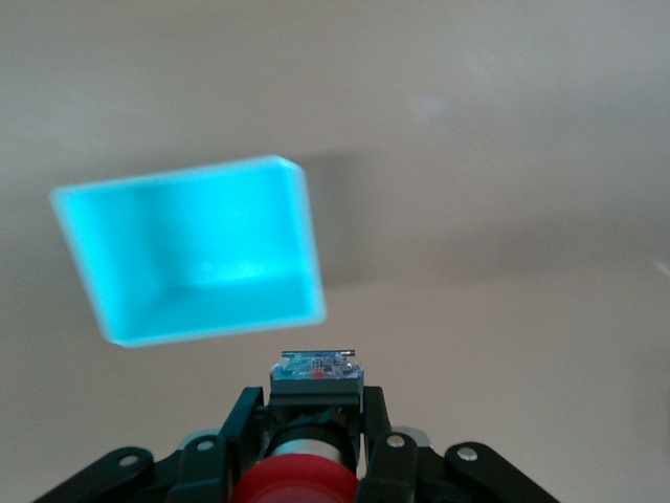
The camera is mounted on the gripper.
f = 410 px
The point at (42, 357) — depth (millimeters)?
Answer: 357 millimeters
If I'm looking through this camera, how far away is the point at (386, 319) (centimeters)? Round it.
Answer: 36 centimeters
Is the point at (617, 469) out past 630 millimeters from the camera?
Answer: no
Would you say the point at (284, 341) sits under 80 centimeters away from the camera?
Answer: yes
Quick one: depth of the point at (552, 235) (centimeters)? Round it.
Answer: 33 centimeters
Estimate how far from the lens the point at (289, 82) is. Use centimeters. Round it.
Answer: 29 centimeters
